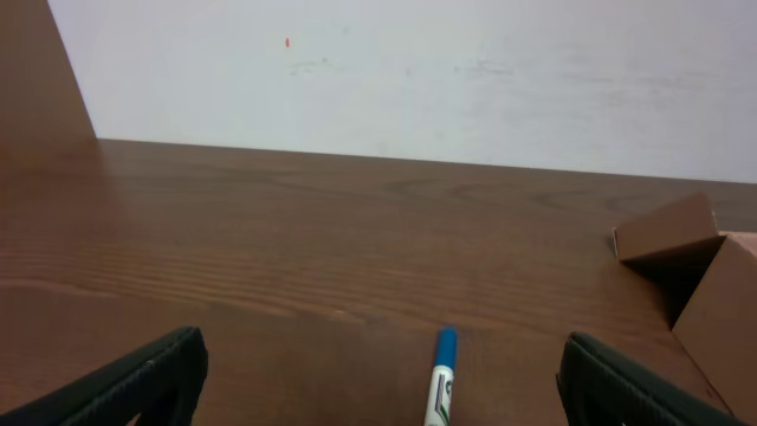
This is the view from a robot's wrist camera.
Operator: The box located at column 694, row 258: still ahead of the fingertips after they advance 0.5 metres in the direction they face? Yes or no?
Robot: No
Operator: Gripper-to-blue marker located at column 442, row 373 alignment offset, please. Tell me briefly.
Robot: Just 0.044 metres to the right and 0.146 metres down.
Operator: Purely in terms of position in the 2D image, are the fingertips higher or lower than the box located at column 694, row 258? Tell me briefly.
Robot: The fingertips are lower in the 2D image.
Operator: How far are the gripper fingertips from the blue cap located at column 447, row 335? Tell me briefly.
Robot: Around 0.226 metres, I'd say.
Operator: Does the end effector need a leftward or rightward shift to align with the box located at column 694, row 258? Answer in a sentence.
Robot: It's right for the box located at column 694, row 258.
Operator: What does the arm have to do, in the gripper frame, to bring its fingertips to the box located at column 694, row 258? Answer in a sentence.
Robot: The TCP reaches the box located at column 694, row 258 after a tool-frame translation of 0.271 metres to the right, 0.107 metres down and 0.208 metres forward.
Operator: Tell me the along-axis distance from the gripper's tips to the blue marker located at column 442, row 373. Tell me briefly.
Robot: Roughly 0.121 metres.
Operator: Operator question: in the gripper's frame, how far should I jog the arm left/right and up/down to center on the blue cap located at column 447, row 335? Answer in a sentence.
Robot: To center the blue cap located at column 447, row 335 on the tool axis, the gripper moves 0.053 metres to the right and 0.149 metres down.
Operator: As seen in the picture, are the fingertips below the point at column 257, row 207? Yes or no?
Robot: Yes.
